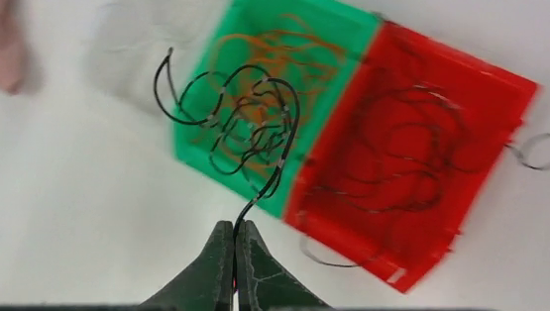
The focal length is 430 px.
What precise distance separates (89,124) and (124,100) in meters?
0.052

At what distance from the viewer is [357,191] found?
1.305 feet

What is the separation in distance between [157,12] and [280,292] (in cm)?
40.9

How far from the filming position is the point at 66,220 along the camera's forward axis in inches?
18.09

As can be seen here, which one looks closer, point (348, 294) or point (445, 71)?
point (445, 71)

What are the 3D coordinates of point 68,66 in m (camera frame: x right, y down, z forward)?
(-0.240, -0.103, 0.484)

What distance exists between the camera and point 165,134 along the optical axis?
0.400m

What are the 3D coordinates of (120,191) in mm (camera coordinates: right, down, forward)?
(-168, 39, 450)

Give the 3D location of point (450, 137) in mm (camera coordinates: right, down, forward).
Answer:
(152, -15, 388)

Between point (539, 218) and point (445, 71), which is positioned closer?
point (445, 71)

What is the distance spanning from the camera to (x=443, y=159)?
38.6cm

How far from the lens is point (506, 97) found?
32.7cm

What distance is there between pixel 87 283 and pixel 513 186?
0.426 metres

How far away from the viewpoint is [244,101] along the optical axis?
1.387ft

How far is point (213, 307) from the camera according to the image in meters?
0.072

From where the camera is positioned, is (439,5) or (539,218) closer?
(539,218)

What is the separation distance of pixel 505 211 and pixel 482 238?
0.030 metres

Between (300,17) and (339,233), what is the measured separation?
0.623 ft

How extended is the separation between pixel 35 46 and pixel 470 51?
1.549 feet

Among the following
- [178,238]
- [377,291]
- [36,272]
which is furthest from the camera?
[36,272]

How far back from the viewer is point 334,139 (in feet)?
1.112

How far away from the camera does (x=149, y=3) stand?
42.2cm

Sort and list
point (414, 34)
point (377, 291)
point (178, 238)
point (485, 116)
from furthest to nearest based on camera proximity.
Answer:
1. point (178, 238)
2. point (377, 291)
3. point (485, 116)
4. point (414, 34)
